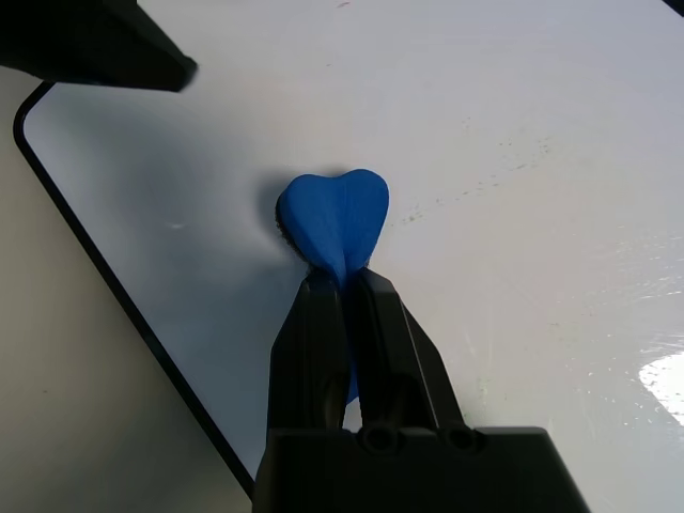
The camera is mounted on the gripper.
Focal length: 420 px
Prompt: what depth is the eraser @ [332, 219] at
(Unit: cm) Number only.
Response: 13.7

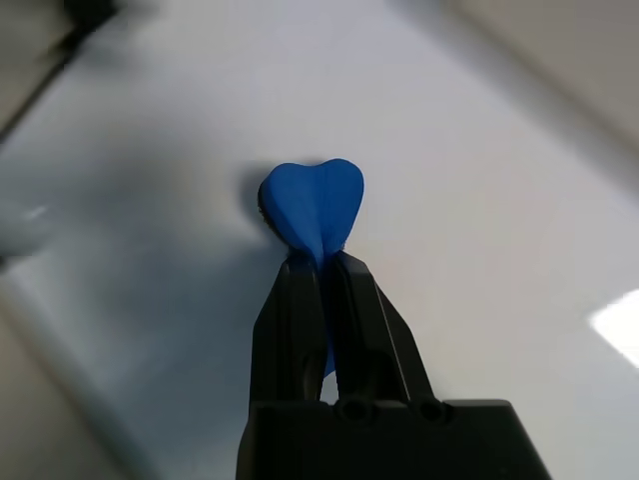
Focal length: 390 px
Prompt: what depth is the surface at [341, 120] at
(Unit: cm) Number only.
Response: 17.2

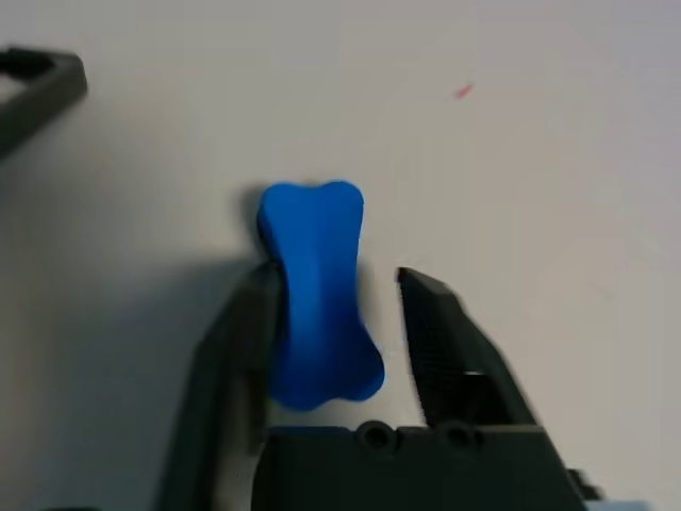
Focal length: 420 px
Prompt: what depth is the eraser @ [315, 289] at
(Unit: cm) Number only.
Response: 11.4

